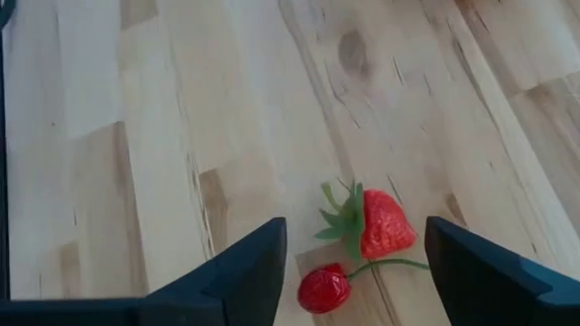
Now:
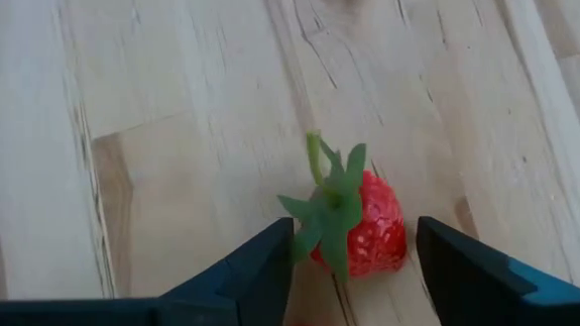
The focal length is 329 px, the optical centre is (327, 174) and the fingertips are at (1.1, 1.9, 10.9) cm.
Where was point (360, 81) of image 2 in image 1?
[375, 122]
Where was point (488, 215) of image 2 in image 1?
[470, 204]
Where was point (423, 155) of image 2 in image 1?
[421, 168]
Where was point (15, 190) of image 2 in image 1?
[150, 209]
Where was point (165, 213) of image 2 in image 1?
[250, 220]
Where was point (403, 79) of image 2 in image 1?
[405, 118]
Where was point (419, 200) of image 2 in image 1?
[421, 198]
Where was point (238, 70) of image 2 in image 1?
[294, 120]
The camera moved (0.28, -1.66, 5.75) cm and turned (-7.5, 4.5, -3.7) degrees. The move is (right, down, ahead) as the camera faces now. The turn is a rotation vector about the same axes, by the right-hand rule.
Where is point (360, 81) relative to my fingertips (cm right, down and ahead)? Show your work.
Same point in image 1: (375, 122)
Lens distortion: small
With the camera's turn undone = (375, 122) rotated by (7.5, -4.5, 3.7) degrees = (355, 80)
Parallax in x = 355 − 360 = -5 px, too small to triangulate
Depth by eye ≈ 12.1 cm
Right of the camera = (x − centre x) × depth ÷ focal length = (360 − 327) × 12.1 ÷ 329 = 1.2 cm
Down from the camera = (y − centre y) × depth ÷ focal length = (81 − 174) × 12.1 ÷ 329 = -3.4 cm
From the fingertips = (right, down, depth) − fingertips = (1.2, -3.4, 12.1) − (1.1, 1.9, 10.9) = (0.1, -5.3, 1.2) cm
Would closing now pinch that exact spot? no
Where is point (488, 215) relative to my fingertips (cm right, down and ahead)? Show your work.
Same point in image 1: (470, 204)
Lens distortion: small
With the camera's turn undone = (470, 204) rotated by (7.5, -4.5, 3.7) degrees = (439, 169)
Parallax in x = 439 − 488 = -49 px
Pixels from centre = 439 − 327 = 112 px
Depth = (focal length × move right − pixels from centre × move ahead) ÷ parallax = (329 × 0.28 − 112 × 5.75) ÷ (-49) = (92.12 − 644) ÷ (-49) = -551.88 ÷ (-49) = 11.3 cm
Right of the camera = (x − centre x) × depth ÷ focal length = (488 − 327) × 11.3 ÷ 329 = 5.5 cm
Down from the camera = (y − centre y) × depth ÷ focal length = (215 − 174) × 11.3 ÷ 329 = 1.4 cm
From the fingertips = (right, down, depth) − fingertips = (5.5, 1.4, 11.3) − (1.1, 1.9, 10.9) = (4.4, -0.5, 0.4) cm
Would closing now pinch that exact spot? maybe
